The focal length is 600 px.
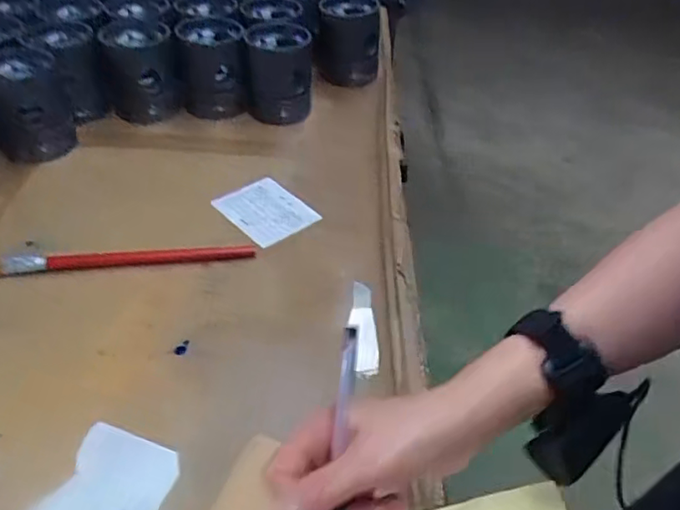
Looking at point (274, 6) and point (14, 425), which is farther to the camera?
point (274, 6)

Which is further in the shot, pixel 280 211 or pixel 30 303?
pixel 280 211

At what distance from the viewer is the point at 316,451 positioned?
35.5 cm

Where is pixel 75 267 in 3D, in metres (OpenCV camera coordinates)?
(-0.272, 0.012, 0.620)

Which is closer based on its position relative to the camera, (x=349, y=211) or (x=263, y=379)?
(x=263, y=379)

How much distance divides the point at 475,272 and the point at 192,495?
1.522 metres

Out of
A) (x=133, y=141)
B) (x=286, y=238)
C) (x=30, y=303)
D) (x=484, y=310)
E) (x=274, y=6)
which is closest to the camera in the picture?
(x=30, y=303)

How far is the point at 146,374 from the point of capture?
531 millimetres

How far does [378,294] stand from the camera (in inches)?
23.81

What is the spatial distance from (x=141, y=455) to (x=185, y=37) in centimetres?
64.7

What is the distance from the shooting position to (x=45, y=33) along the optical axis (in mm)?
859

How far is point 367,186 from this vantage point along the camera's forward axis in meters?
0.770

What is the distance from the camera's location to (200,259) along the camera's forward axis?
0.647m

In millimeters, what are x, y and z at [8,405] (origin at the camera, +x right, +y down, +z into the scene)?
(-274, 125, 498)

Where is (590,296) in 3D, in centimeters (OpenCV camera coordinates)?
(15.9, 2.6, 38.3)

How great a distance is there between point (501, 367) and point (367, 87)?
73.9cm

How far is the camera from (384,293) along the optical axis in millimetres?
609

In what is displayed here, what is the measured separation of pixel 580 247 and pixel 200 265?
63.84 inches

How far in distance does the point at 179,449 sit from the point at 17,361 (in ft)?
0.598

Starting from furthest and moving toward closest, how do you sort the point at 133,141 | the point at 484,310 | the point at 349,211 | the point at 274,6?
the point at 484,310, the point at 274,6, the point at 133,141, the point at 349,211

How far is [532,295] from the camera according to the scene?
189.5 cm

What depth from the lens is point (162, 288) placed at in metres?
0.609

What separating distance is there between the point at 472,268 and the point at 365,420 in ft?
5.126
